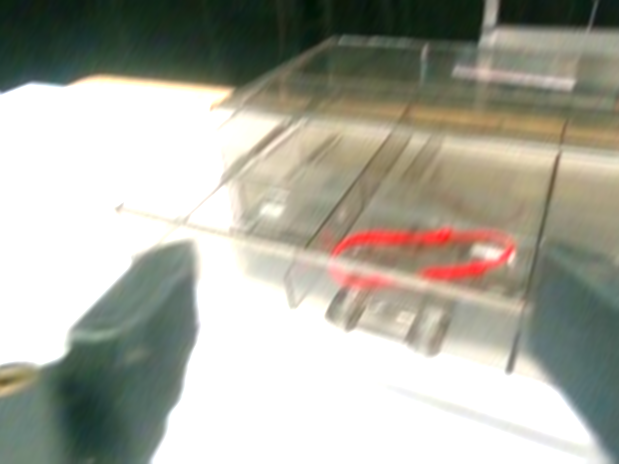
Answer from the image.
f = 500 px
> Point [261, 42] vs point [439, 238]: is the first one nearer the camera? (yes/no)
no
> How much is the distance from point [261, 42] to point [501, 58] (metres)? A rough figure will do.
Best guess: 1.40 metres.
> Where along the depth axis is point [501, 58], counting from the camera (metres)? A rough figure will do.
Looks like 0.28 metres.
